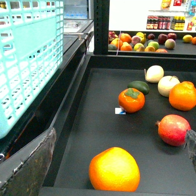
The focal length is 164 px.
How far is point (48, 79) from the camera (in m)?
0.379
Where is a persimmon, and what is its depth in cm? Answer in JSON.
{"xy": [131, 100], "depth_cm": 54.7}
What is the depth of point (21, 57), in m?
0.244
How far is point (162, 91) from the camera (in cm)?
65.0
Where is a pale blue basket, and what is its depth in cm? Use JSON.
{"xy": [16, 61], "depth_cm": 23.2}
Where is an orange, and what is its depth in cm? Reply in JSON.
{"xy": [114, 169], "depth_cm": 29.0}
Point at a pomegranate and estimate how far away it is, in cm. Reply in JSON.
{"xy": [173, 130], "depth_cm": 40.9}
